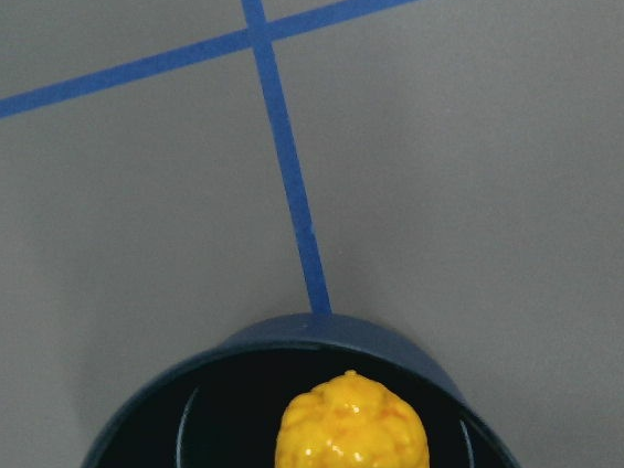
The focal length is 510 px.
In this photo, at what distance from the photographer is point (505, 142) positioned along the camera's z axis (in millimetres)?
259

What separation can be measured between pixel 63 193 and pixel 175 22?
11.2 centimetres

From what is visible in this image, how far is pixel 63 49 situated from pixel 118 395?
0.20m

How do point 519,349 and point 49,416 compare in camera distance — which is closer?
point 519,349

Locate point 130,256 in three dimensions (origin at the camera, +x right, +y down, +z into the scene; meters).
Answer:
(-0.100, 0.013, 0.279)

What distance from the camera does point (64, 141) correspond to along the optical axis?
0.28 m

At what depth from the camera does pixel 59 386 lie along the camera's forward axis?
0.29 m

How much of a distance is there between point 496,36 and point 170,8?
17.0 cm

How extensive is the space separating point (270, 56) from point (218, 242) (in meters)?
0.10

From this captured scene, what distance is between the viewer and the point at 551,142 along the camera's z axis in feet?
0.84

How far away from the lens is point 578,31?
25.5 centimetres

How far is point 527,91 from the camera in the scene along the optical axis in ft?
0.84

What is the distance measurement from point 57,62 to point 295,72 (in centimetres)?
13.2

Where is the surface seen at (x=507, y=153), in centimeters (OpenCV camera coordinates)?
(9.8, -4.0, 25.9)

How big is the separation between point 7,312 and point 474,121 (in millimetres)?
279

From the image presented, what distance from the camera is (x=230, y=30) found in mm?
268

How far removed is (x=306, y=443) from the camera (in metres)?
0.16

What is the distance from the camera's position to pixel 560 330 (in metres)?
0.26

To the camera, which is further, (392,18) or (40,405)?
(40,405)

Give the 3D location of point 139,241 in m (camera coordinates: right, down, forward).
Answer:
(-0.095, 0.004, 0.278)
